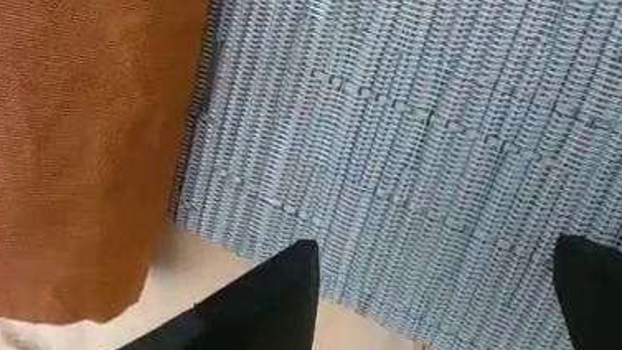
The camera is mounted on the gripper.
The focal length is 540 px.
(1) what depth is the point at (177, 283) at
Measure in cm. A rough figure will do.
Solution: About 16 cm.
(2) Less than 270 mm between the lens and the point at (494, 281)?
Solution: Yes.
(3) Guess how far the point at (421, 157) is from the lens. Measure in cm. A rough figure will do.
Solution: About 11 cm.
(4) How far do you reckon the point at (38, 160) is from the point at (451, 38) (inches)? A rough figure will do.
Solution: About 4 in.
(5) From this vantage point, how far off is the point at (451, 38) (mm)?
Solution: About 105 mm.
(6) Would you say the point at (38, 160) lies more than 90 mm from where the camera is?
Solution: Yes.
